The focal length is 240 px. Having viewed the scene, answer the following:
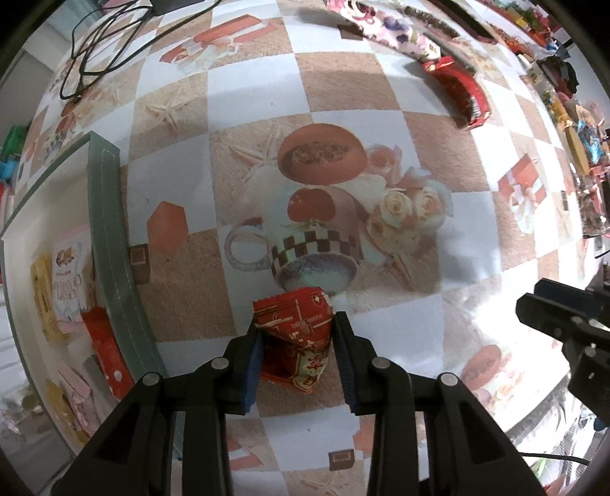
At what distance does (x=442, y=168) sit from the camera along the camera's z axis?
0.434 feet

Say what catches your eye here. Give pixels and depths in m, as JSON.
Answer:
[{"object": "crumpled red snack packet", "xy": [293, 336], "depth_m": 0.097}]

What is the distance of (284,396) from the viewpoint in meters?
0.131

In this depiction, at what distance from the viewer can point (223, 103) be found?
0.417ft

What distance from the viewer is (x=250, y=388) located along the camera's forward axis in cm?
7.3

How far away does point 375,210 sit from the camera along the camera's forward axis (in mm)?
131

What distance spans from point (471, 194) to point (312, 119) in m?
0.123

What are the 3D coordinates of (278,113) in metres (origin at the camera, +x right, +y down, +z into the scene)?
(-0.013, -0.093, 0.128)

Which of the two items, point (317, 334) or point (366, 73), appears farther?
point (366, 73)

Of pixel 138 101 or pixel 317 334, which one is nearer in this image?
pixel 317 334

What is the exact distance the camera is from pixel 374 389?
0.067 meters

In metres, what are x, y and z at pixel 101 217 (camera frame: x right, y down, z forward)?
(-0.119, -0.025, 0.103)

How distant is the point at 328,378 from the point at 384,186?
0.400 feet

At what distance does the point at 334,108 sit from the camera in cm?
12.9

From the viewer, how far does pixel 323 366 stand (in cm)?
10.4

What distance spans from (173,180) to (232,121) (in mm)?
53

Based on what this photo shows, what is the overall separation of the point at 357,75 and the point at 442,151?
0.272 ft
